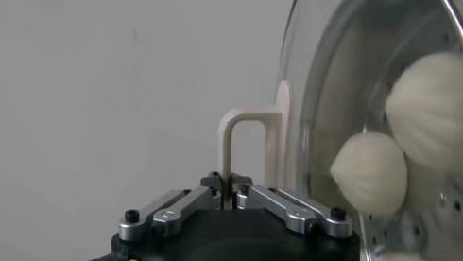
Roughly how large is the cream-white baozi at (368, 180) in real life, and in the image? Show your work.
Actual size ≈ 7.2 cm
Edges: (368, 132), (368, 213)
Size in the image = 213 − 132 = 81 px
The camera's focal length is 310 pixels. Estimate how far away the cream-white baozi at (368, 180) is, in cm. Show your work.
Distance from the camera = focal length × actual size / size in the image = 310 × 7.2 / 81 = 27.6 cm
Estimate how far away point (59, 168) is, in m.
0.532
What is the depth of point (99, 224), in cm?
53.8
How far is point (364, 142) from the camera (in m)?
0.287
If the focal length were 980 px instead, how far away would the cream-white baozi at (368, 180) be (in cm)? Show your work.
Distance from the camera = focal length × actual size / size in the image = 980 × 7.2 / 81 = 87.1 cm
